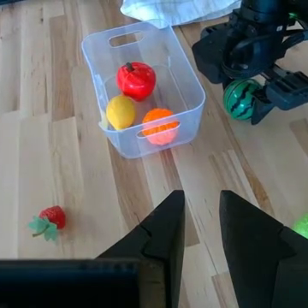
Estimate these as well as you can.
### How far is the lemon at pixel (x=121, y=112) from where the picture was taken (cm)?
That's 38.7cm.

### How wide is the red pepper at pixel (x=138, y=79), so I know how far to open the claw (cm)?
6.2cm or so.

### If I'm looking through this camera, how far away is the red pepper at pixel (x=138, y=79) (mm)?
407mm or so.

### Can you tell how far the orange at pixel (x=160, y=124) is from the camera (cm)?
It's about 34.2cm away.

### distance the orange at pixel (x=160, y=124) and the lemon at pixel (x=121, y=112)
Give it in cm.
About 7.7cm, straight-line.

